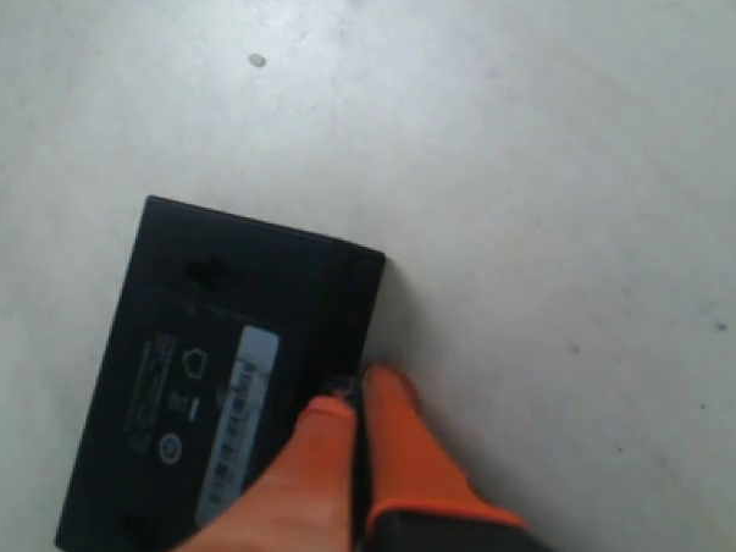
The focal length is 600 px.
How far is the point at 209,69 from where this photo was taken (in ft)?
0.553

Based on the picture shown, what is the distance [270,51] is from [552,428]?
0.379ft

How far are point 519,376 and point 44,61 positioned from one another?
0.626ft

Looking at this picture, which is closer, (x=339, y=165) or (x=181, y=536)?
(x=181, y=536)

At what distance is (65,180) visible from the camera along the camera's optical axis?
193 mm

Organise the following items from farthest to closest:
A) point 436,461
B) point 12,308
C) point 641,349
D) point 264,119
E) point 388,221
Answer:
point 12,308
point 264,119
point 388,221
point 641,349
point 436,461

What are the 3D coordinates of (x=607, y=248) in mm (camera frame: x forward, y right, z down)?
(113, 45, -5)

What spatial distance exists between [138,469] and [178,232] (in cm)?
4.9

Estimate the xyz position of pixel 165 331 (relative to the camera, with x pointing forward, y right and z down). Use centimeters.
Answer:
(12.4, -4.2, 1.1)

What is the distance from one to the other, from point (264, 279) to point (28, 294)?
4.71 inches

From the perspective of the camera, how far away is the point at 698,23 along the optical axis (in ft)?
0.362

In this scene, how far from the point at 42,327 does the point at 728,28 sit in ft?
0.640

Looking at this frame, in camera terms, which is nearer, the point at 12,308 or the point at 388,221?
the point at 388,221

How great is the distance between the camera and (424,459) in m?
0.086

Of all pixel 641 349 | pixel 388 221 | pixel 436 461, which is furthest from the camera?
pixel 388 221

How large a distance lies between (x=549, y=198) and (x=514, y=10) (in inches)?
1.67

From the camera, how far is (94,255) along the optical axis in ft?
0.597

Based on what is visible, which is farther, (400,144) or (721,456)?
(400,144)

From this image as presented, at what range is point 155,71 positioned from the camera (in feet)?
0.588

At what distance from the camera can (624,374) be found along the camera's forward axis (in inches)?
4.32

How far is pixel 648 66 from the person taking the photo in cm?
11.4

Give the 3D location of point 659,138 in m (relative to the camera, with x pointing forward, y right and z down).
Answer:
(0.111, 0.054, -0.025)

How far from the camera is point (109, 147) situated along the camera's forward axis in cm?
18.5
